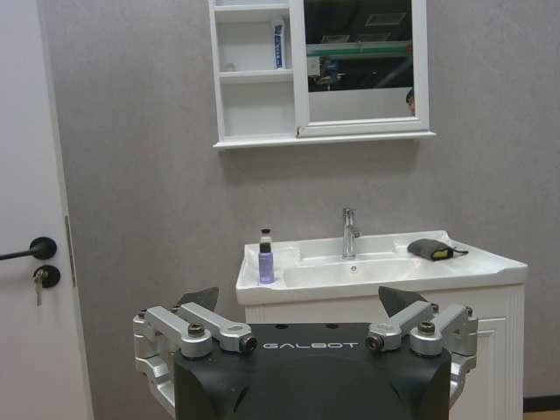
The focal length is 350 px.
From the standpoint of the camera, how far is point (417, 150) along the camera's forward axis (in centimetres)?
74.0

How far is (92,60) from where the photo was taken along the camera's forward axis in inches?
26.85

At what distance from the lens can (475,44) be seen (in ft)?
2.362
